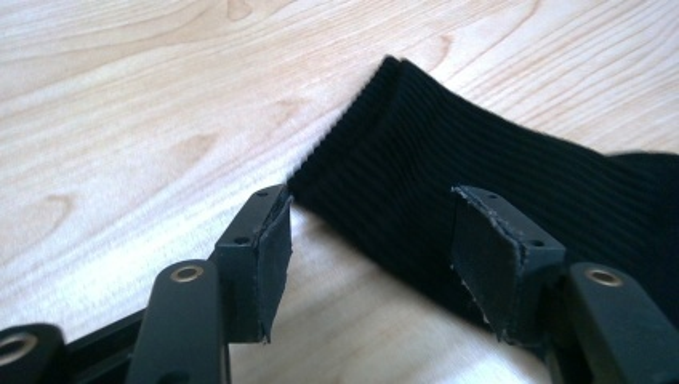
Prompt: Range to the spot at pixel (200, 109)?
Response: About 13.4 cm from the camera.

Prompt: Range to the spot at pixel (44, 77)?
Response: About 13.3 cm from the camera.

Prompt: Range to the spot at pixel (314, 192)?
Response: About 10.6 cm from the camera.

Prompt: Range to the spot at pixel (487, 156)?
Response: About 11.9 cm from the camera.

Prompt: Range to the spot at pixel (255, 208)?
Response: About 8.3 cm from the camera.

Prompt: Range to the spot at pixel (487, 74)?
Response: About 15.7 cm from the camera.

